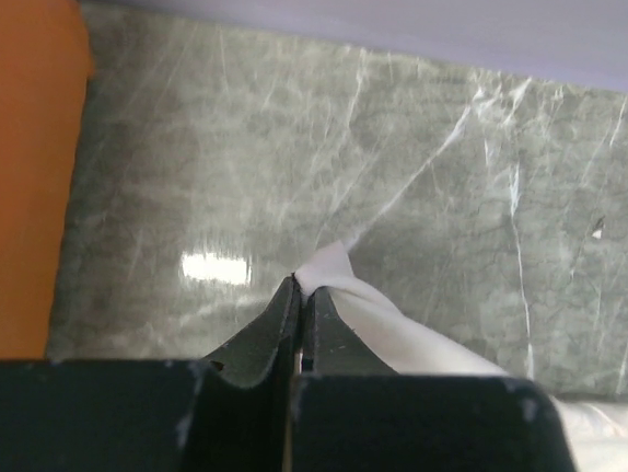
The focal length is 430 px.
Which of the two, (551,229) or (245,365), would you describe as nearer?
(245,365)

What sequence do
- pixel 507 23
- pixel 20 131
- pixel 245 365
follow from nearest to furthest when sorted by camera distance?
pixel 245 365 → pixel 20 131 → pixel 507 23

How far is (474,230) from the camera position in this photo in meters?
0.254

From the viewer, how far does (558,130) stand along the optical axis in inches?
10.37

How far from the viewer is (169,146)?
0.792 ft

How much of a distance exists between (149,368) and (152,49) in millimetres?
252

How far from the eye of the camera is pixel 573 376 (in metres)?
0.254

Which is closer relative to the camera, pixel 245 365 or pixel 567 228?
pixel 245 365

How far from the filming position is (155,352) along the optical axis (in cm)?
23.3

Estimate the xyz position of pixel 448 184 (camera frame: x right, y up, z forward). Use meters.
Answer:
(0.080, 0.031, 0.255)

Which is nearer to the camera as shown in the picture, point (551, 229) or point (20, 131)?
point (20, 131)

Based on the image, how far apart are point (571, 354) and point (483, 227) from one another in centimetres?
9.5

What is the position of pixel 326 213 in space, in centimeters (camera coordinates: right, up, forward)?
(0.7, 1.3, 24.7)

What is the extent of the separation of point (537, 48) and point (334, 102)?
0.410ft

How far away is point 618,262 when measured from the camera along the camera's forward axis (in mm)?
261

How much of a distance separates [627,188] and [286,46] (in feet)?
0.759

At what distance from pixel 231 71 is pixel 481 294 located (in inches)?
7.72

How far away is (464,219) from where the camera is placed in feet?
0.833

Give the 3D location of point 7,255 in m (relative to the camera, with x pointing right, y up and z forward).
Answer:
(-0.111, -0.007, 0.157)

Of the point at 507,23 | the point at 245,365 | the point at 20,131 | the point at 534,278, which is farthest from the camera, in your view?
the point at 534,278

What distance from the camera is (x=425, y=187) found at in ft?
0.830

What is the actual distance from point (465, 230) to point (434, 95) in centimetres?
8.4

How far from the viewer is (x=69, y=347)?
9.04 inches
